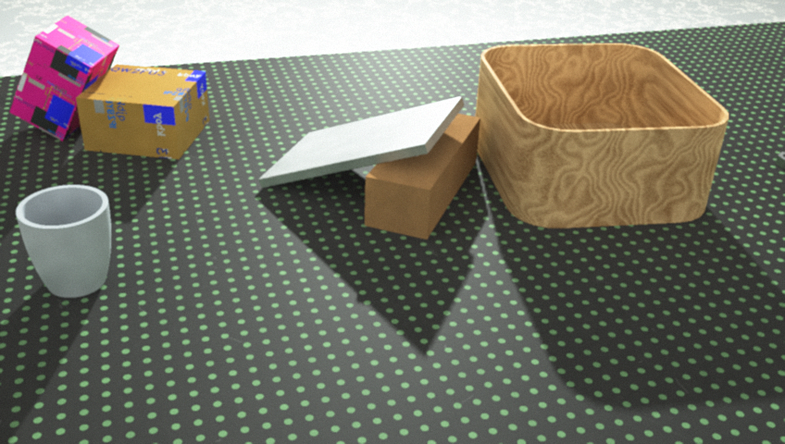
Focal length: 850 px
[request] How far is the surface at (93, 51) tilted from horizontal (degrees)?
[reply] 28°.
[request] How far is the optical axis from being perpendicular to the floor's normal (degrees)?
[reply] 31°.
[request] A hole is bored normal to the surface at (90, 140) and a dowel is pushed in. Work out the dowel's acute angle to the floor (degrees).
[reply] 0°.
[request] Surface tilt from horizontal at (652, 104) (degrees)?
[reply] 90°.
